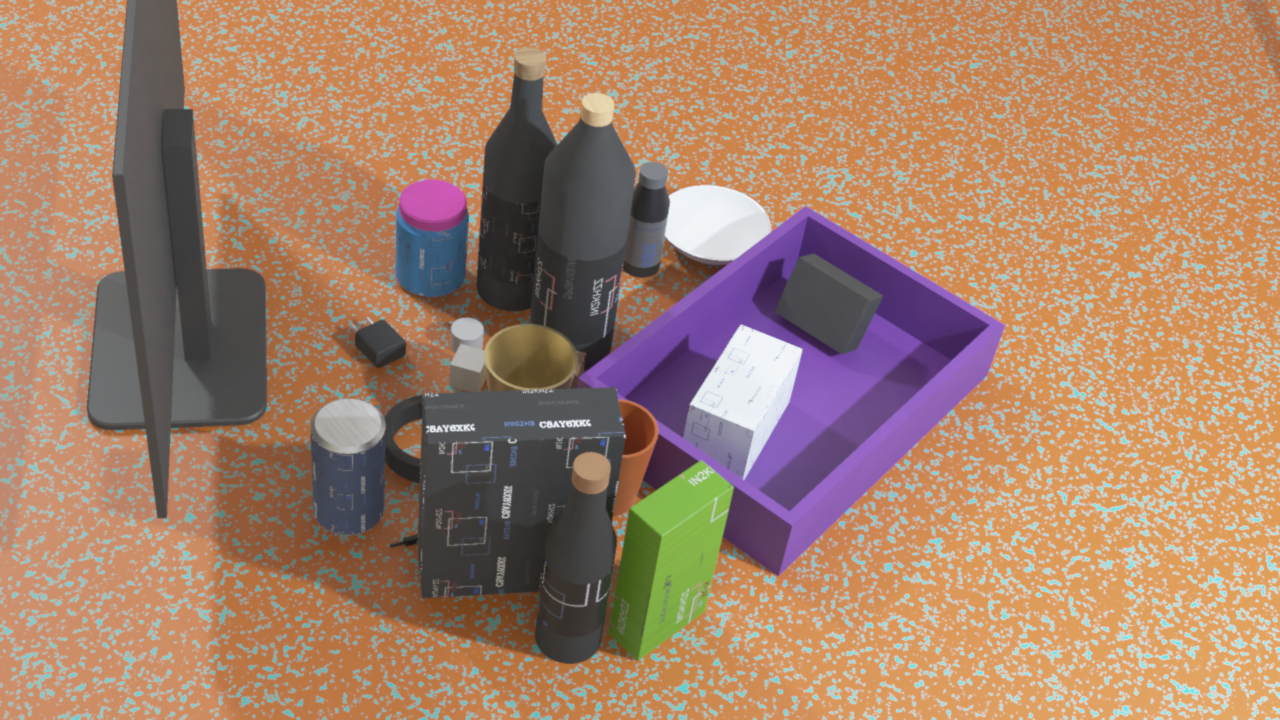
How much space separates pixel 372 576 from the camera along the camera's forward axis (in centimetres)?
156.7

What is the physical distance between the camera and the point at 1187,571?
168.2 cm

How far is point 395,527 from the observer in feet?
5.282

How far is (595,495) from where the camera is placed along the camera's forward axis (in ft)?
4.552

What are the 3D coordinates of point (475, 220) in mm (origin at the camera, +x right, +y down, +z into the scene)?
(-184, -156, 1930)

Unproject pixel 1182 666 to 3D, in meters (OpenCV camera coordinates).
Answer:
(0.503, 0.284, 1.599)

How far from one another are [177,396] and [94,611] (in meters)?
0.255

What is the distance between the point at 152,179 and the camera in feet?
4.695

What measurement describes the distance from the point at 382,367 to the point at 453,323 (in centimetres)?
8.6

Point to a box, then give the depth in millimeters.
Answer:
(669, 559), 1450 millimeters

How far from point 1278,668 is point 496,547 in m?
0.739

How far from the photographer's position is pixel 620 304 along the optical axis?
1860mm

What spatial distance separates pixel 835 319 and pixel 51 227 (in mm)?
842

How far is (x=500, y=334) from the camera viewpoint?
5.467 ft

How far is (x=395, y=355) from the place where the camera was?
5.758 ft

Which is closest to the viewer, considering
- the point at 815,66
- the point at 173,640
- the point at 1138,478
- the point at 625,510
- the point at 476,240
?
the point at 173,640

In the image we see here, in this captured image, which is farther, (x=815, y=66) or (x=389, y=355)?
(x=815, y=66)

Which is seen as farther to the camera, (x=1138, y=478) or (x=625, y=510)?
(x=1138, y=478)
